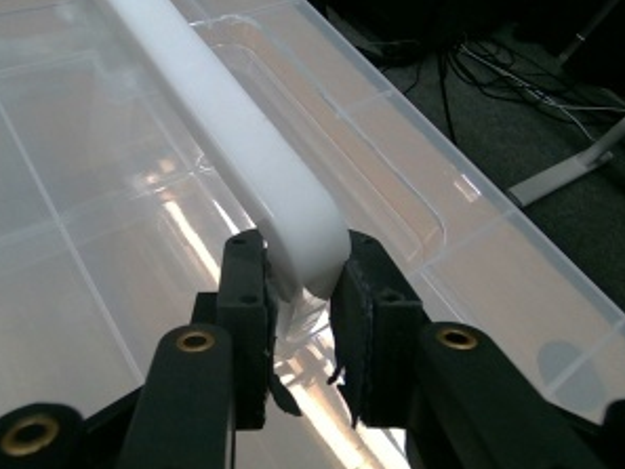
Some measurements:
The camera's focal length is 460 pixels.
Give the depth of the surface at (331, 440) relative to the camera. Report lengths in millimetres. Leave out the unit. 275
please estimate depth for the surface at (615, 377)
Report lengths in millimetres. Leave out the unit. 361
Estimate depth: the surface at (512, 41). Report lengths in millimetres. Leave out the unit. 1929
Depth to the surface at (388, 30), please. Report lengths in millimetres. Leave out the unit. 1612
How far off is the surface at (586, 318) from whoever took this picture in millimetres? Leave out the unit. 382
nearer the camera? the surface at (390, 102) or the surface at (558, 72) surface at (390, 102)
